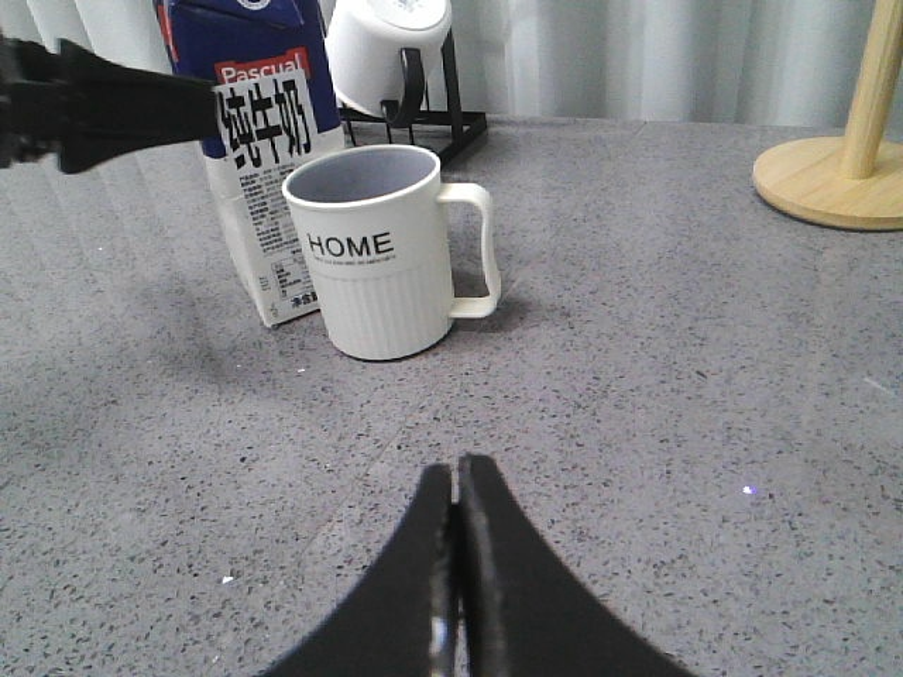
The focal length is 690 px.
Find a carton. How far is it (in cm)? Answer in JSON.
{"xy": [263, 169], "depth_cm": 37.3}
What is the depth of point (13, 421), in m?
0.379
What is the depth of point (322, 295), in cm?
36.8
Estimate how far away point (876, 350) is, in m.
0.334
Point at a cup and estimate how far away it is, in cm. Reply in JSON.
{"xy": [378, 253], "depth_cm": 33.6}
